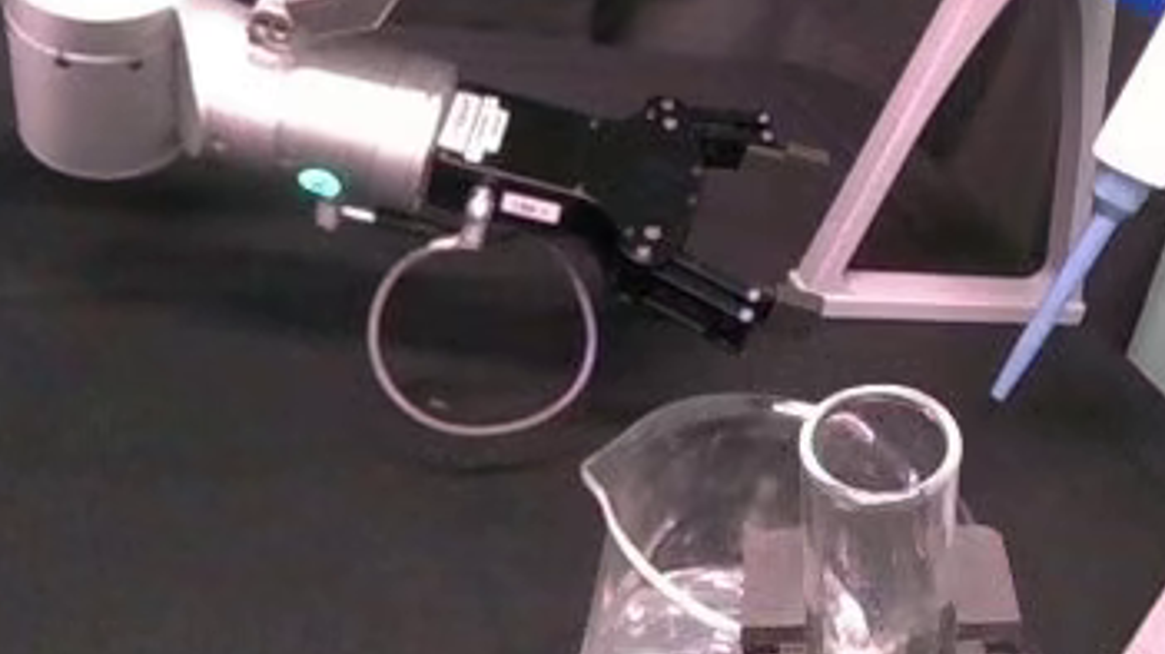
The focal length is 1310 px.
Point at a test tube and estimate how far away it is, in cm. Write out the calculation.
Pixel: (877, 446)
Edge pixels: (808, 610), (950, 610)
Size in pixels = 950 - 808 = 142 px
Real size: about 1.5 cm
Depth = focal length * real size / size in pixels = 1310 * 1.5 / 142 = 13.8 cm
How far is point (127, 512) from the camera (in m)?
0.434
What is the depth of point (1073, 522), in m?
0.556
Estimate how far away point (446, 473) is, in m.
0.487
